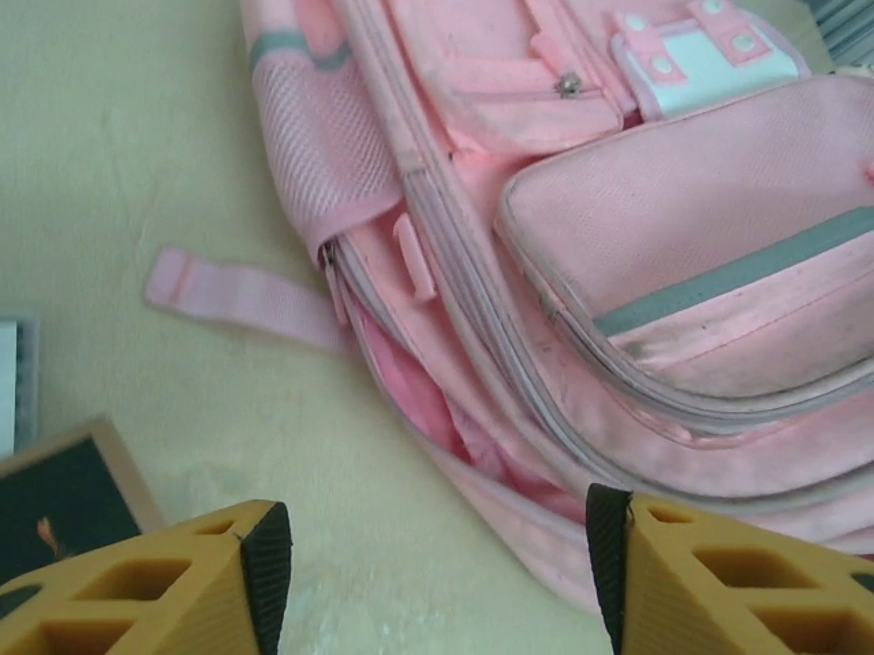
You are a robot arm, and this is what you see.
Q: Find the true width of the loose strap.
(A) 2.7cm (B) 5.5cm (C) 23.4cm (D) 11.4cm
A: A
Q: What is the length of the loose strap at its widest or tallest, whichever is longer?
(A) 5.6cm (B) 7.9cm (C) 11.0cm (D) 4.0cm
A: B
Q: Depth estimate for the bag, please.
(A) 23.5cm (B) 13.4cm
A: A
